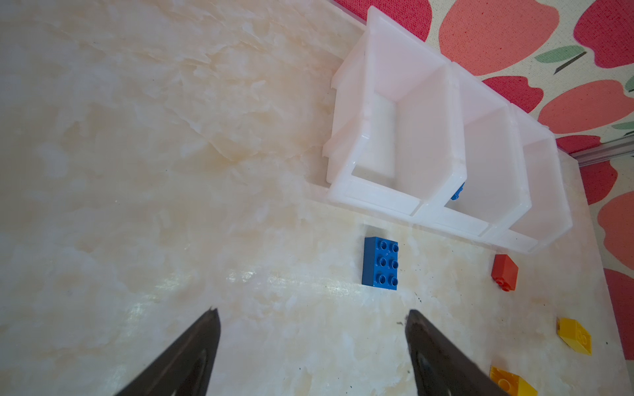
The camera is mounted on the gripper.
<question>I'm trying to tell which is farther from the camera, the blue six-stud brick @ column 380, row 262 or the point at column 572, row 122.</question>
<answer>the point at column 572, row 122</answer>
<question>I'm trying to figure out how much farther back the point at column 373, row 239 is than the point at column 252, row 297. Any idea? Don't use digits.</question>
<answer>five centimetres</answer>
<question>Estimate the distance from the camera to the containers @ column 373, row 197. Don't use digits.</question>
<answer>twenty-two centimetres</answer>
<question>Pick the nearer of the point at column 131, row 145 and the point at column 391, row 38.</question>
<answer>the point at column 131, row 145</answer>
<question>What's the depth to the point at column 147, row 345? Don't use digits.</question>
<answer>sixteen centimetres</answer>
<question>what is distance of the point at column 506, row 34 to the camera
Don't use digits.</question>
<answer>thirty-seven centimetres</answer>
